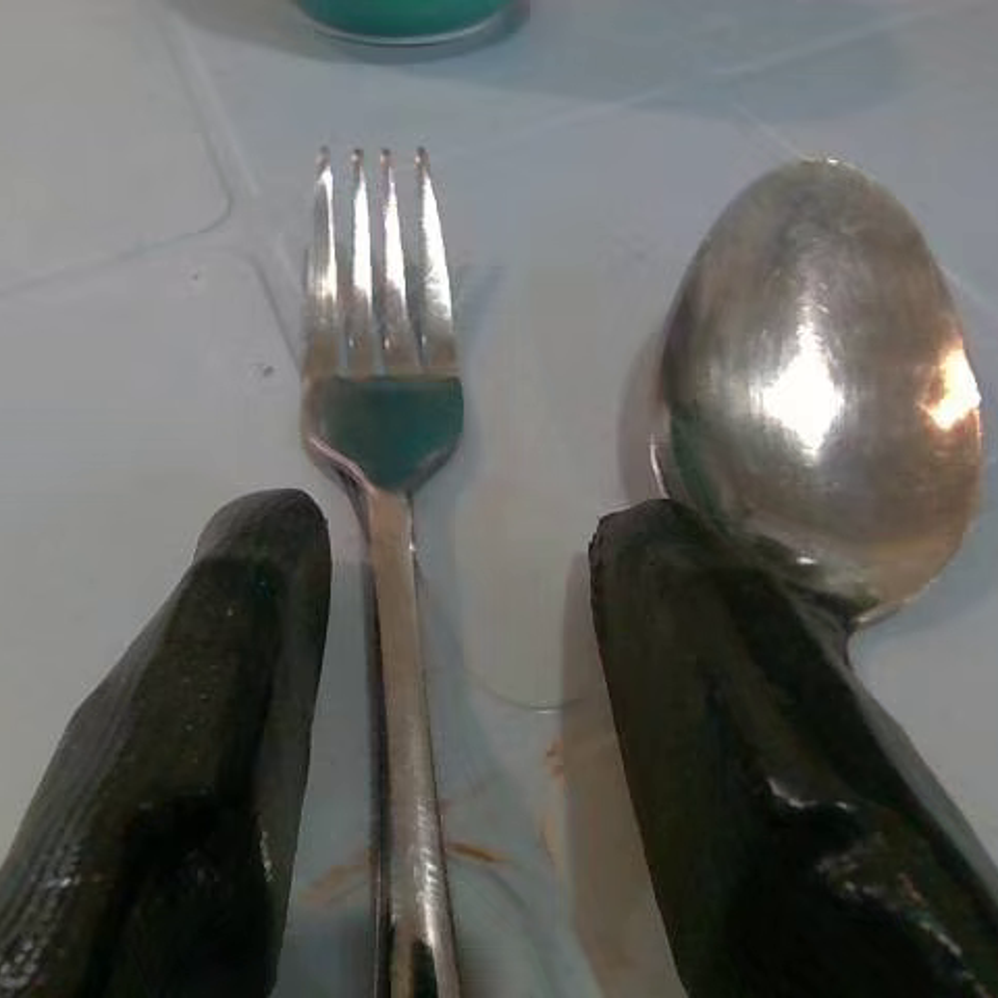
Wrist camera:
Can you estimate how wide the polished steel tablespoon actually is?
4.5 cm
Give me the direct distance from the polished steel tablespoon to the slim stainless-steel fork.
5.9 cm
hey which is further back, the polished steel tablespoon or the slim stainless-steel fork
the slim stainless-steel fork
